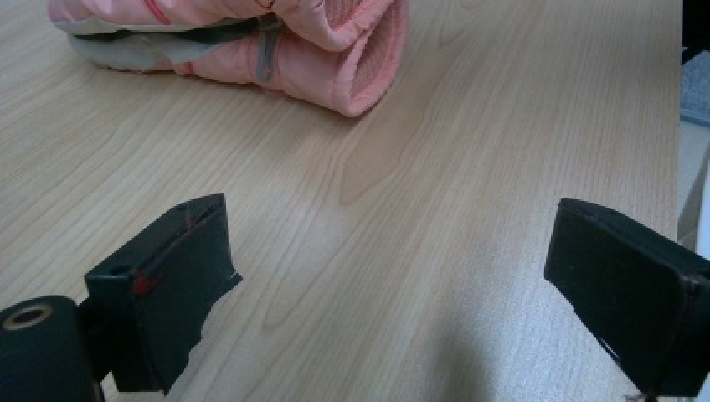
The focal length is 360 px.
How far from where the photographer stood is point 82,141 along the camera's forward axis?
18.5 centimetres

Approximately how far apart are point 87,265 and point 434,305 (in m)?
0.137

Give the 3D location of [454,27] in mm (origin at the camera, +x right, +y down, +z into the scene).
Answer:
(63, -111, 231)

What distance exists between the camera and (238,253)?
145 millimetres

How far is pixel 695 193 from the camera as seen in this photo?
155 mm

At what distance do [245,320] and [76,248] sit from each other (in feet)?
0.269

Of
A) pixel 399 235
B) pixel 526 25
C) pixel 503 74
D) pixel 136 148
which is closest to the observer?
pixel 399 235

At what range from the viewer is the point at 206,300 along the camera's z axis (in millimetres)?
84

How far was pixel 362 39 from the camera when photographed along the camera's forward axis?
158mm

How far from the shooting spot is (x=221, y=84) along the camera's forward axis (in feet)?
0.679

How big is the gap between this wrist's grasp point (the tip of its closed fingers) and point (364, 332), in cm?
4.1

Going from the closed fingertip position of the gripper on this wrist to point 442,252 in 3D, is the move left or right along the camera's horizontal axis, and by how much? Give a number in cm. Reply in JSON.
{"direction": "right", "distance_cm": 2.5}

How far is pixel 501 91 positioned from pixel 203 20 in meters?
0.153

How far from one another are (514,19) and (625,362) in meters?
0.227

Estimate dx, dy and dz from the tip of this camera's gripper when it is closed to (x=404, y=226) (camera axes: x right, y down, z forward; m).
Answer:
(0.011, 0.003, 0.036)

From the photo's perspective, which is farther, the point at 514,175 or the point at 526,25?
the point at 526,25

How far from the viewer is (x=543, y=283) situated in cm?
13.4

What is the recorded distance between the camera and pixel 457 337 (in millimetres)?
124

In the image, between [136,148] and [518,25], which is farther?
[518,25]

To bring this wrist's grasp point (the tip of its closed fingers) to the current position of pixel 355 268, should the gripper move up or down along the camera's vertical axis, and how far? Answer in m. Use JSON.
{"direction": "down", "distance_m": 0.018}

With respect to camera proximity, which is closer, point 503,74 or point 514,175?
point 514,175

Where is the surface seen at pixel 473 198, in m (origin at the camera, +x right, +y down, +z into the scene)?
(0.051, -0.001, 0.156)

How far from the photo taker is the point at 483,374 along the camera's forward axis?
0.117m

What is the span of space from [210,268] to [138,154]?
4.87 inches

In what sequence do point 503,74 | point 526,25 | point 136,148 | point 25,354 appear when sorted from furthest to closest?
point 526,25, point 503,74, point 136,148, point 25,354

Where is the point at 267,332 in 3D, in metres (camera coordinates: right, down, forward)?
(-0.031, 0.046, 0.127)

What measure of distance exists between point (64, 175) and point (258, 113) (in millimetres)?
96
